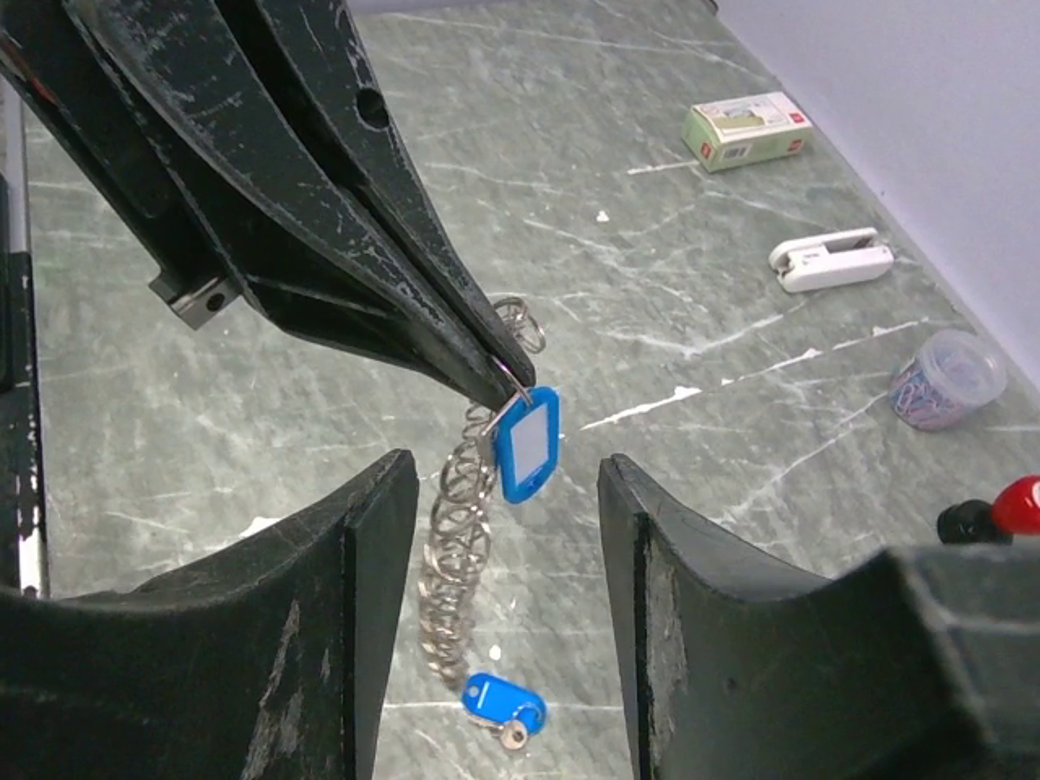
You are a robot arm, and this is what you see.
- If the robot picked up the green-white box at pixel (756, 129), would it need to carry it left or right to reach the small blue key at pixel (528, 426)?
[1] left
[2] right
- 1
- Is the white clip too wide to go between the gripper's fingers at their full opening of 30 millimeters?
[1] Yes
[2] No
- 1
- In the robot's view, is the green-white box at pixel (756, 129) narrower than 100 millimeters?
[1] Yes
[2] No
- 1
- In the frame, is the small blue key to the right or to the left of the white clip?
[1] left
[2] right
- 1
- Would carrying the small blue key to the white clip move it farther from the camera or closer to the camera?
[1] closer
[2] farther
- 2
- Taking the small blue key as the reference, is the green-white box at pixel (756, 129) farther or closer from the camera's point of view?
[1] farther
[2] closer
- 1
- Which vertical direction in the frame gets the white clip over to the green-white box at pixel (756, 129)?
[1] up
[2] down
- 1
